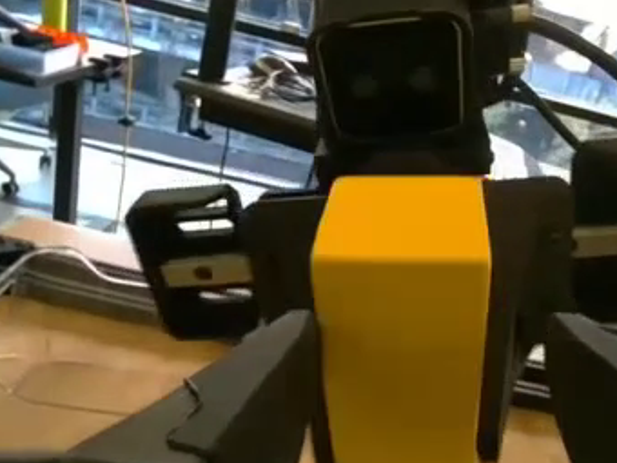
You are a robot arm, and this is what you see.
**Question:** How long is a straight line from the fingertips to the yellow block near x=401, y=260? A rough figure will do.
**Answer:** It measures 18 millimetres.

